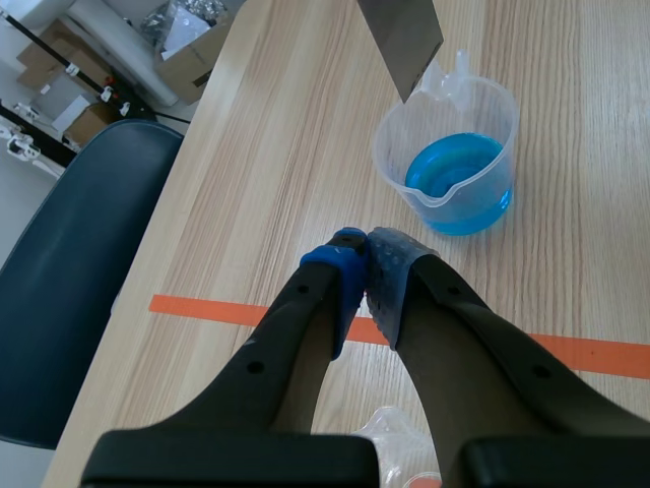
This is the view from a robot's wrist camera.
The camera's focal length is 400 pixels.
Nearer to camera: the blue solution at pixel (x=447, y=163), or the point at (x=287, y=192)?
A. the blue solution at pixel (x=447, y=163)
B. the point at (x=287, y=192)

A

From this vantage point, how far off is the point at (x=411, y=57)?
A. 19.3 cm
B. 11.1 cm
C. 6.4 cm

A

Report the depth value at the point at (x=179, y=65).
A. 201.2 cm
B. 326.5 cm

A

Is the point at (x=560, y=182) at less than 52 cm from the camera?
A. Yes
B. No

A

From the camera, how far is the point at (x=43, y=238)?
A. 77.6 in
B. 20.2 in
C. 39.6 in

B

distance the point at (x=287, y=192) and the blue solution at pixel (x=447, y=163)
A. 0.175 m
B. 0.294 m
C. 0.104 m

A

